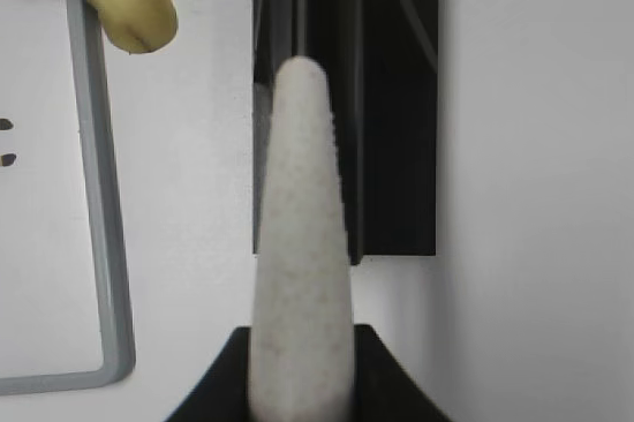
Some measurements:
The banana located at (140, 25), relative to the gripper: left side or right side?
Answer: Left.
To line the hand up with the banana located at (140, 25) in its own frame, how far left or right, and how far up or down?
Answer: 6.8 cm left, then 6.1 cm up.
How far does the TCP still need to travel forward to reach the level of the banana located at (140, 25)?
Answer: ~17.1 cm.
